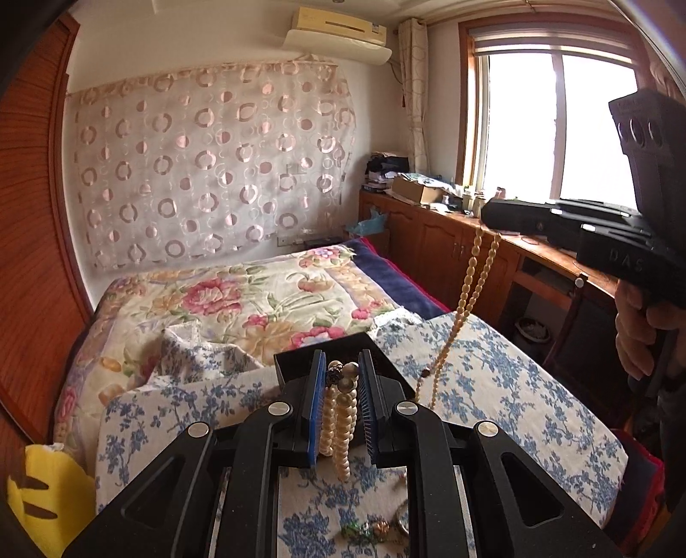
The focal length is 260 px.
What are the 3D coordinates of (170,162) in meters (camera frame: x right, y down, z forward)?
(-1.213, -0.913, 1.409)

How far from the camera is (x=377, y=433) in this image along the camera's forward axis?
7.2 centimetres

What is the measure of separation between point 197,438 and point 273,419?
0.083ft

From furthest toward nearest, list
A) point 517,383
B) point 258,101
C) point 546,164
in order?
point 258,101 → point 546,164 → point 517,383

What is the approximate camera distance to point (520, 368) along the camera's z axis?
0.36 metres

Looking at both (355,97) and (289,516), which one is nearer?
(289,516)

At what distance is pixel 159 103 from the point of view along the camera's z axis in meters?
1.14

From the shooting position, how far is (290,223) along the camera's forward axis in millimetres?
2088

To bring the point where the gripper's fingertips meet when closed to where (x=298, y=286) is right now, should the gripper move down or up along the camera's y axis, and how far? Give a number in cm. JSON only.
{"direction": "up", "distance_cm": 6.2}

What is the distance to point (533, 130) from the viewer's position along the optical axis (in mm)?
1164

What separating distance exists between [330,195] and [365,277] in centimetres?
113.2

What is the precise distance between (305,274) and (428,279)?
3.015 ft

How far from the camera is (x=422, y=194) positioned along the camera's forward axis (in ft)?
5.40

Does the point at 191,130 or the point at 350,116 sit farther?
the point at 350,116

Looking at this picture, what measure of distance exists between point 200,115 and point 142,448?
1.98 meters

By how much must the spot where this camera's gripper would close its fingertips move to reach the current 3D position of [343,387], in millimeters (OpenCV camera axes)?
(1, 11, -10)

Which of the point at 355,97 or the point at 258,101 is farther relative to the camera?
the point at 355,97

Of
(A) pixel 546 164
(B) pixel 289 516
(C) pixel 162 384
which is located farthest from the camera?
(A) pixel 546 164

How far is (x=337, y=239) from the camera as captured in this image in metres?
2.24

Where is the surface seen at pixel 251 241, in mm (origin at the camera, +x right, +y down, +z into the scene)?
(-727, -403, 2007)

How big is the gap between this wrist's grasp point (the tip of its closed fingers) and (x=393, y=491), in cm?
19.8

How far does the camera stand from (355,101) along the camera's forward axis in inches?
70.82

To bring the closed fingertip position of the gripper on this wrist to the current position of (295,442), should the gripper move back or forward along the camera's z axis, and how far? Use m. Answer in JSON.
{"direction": "back", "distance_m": 0.063}

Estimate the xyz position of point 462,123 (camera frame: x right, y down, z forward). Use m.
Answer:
(0.906, -1.269, 1.538)

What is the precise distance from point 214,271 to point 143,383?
0.75 m

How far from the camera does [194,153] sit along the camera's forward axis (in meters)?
1.47

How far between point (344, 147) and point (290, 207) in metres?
0.68
